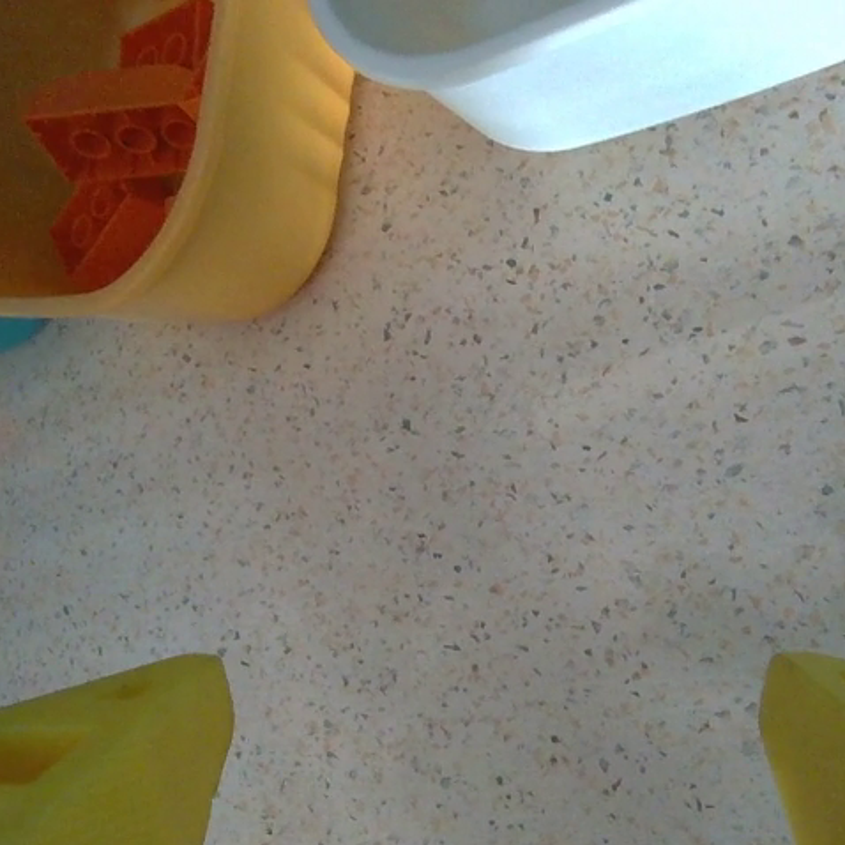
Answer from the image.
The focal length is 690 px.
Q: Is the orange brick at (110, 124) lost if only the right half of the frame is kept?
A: yes
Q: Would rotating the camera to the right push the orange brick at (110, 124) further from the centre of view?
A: yes
